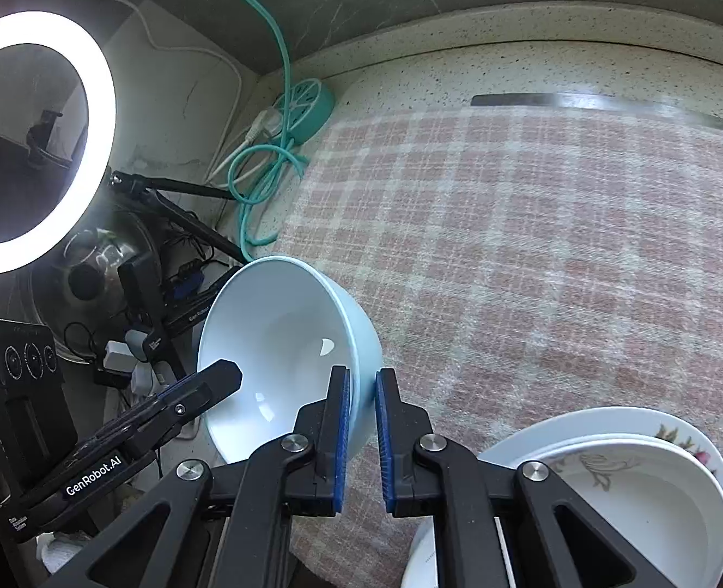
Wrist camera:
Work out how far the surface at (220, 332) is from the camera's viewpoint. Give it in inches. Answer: Depth: 6.9 inches.
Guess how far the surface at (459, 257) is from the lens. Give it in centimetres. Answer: Around 22.3 centimetres.
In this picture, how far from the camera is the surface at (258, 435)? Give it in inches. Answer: I'd say 6.5 inches.
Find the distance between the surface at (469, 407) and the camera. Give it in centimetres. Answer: It's about 19.3 centimetres away.
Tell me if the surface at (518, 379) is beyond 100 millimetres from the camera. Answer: Yep
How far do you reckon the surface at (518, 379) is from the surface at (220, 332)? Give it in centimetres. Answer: The distance is about 17.5 centimetres.
